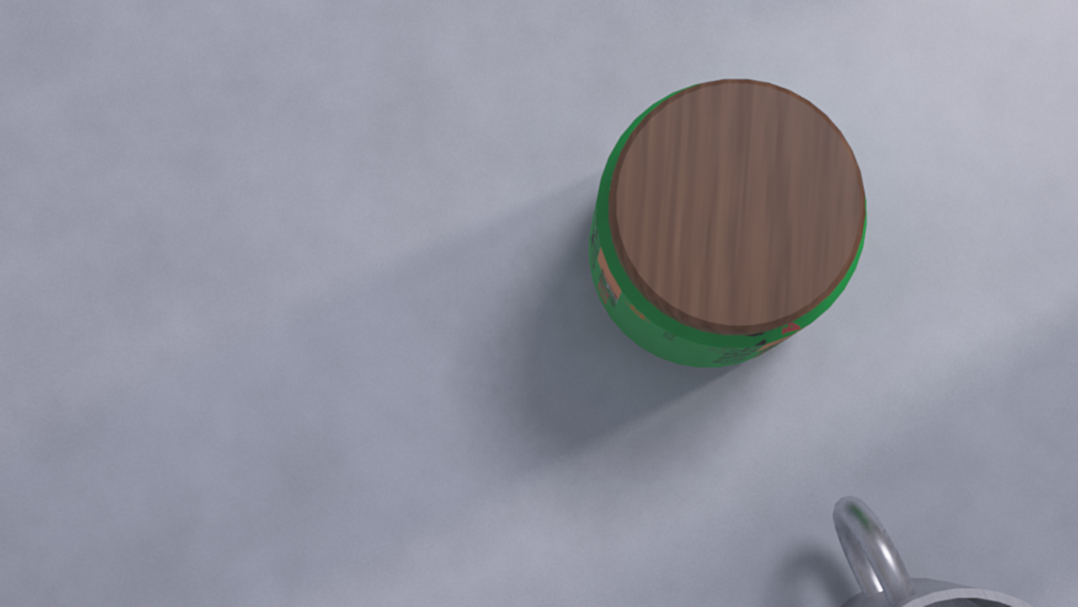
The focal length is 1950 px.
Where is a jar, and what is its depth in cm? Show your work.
Position in the image: (726, 222)
Opposite edges: (652, 105), (793, 334)
Apparent size = √((793 − 652)² + (334 − 105)²) = 269 px
True size ≈ 8.6 cm
Depth = focal length × true size / apparent size = 1950 × 8.6 / 269 = 62.3 cm
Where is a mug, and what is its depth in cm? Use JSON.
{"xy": [894, 570], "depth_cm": 64.0}
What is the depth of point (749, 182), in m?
0.610
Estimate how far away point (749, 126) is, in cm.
61.2
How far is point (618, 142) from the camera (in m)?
0.631
